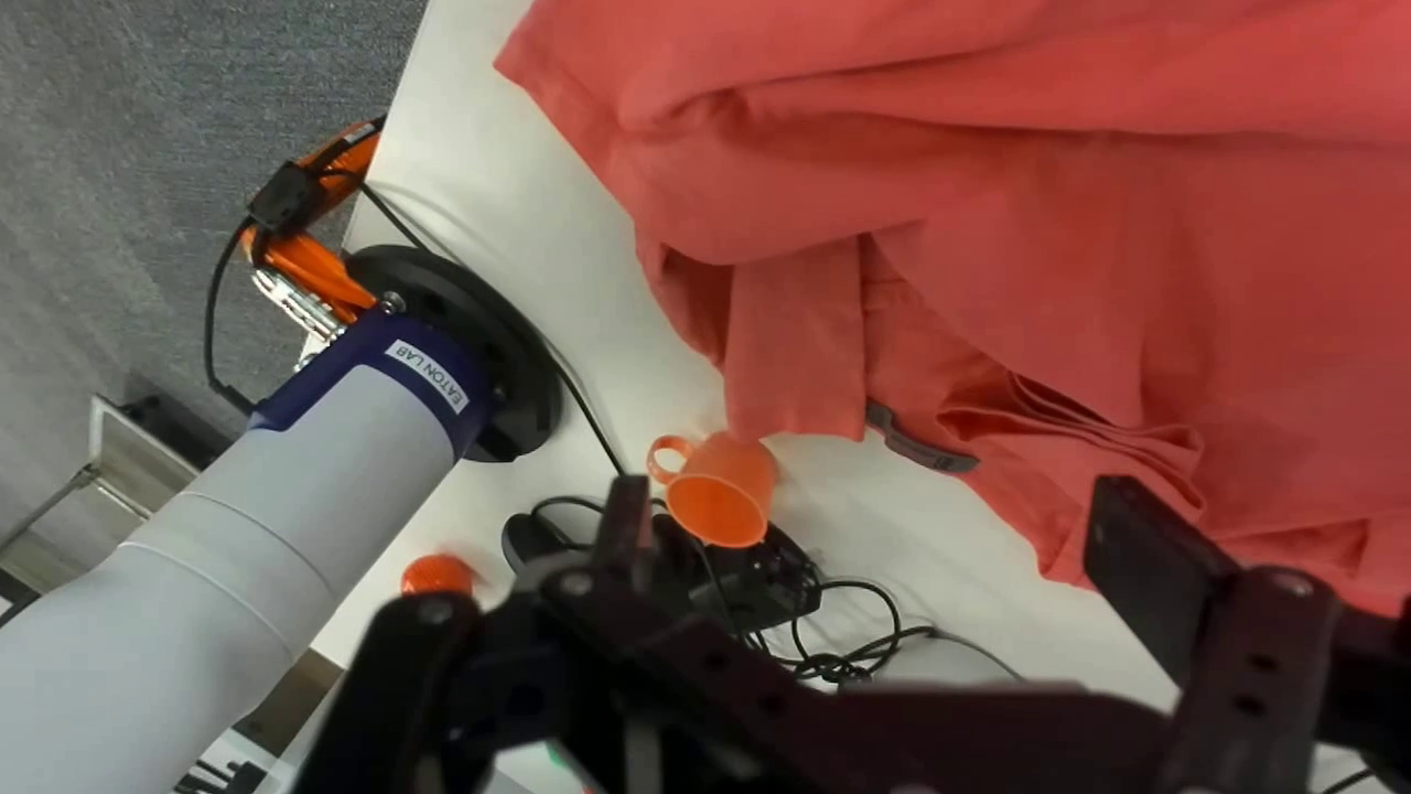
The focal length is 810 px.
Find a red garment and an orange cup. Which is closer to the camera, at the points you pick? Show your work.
Red garment: at (1045, 205), depth ~ 28.9 cm
Orange cup: at (722, 483), depth ~ 43.2 cm
Compare the depths: 28.9 < 43.2
Closer to the camera: red garment
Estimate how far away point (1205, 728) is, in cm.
7.9
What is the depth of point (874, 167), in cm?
28.6
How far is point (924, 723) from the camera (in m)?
0.090
